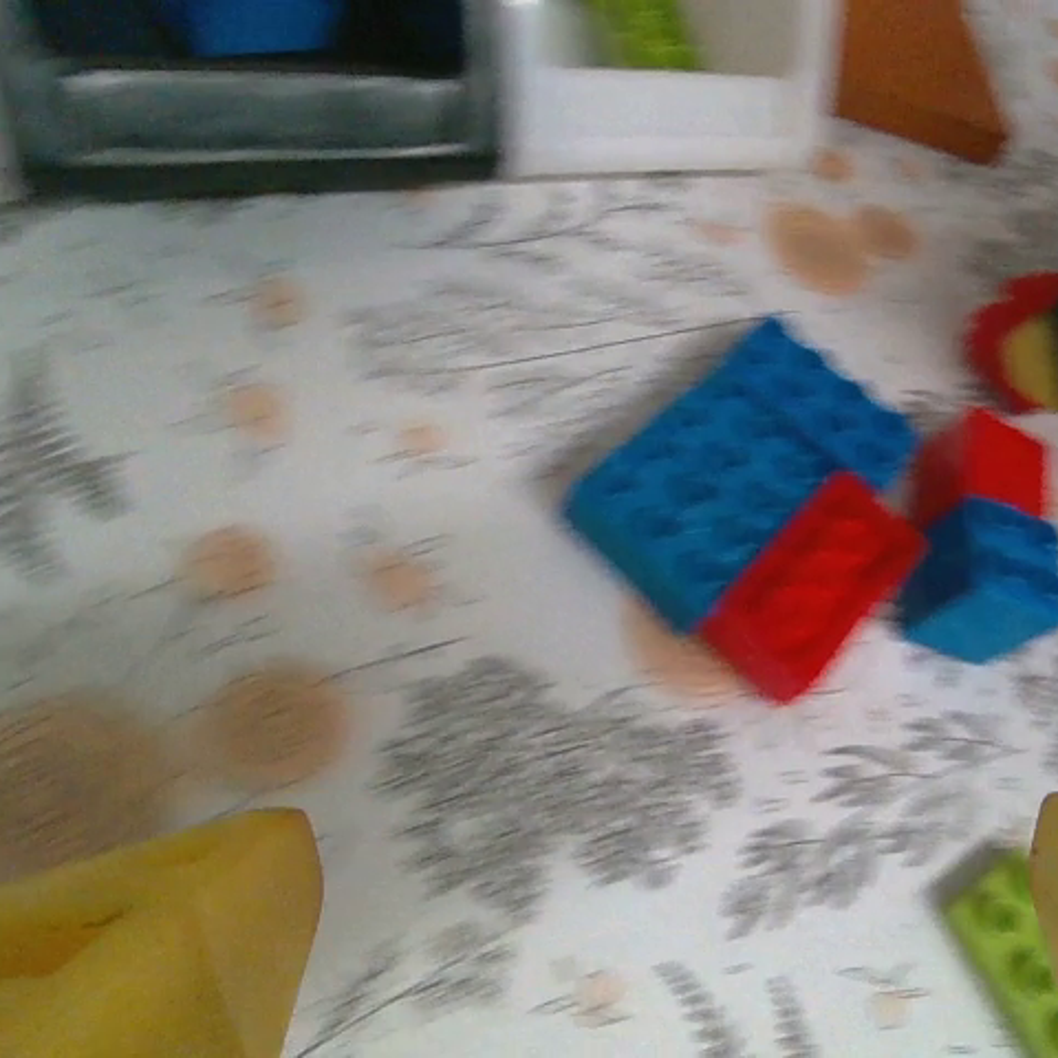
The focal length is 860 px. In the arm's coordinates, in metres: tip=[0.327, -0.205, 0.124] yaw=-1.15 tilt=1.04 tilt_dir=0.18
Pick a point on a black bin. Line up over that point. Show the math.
Black bin: at (243, 122)
Going straight down, the gripper lands at: (482, 943)
Error right in the image ≈ -0.085 m
Error up in the image ≈ 0.175 m
Image right, in the arm's axes = (cos(yaw), sin(yaw)) = (cos(-1.15), sin(-1.15)) = (0.408, -0.913)
Image up, in the arm's axes = (-sin(yaw), cos(yaw)) = (0.913, 0.408)
Move = error right · image right + error up · image up = -0.085 · (0.408, -0.913) + 0.175 · (0.913, 0.408) = (0.125, 0.149) m
Target = tip + move = (0.327, -0.205) + (0.125, 0.149) = (0.452, -0.056) m
Distance to move = √(0.125² + 0.149²) = 0.194 m
Lined up to begin with (within 0.02 m)? 0.194 ≥ 0.02, so no
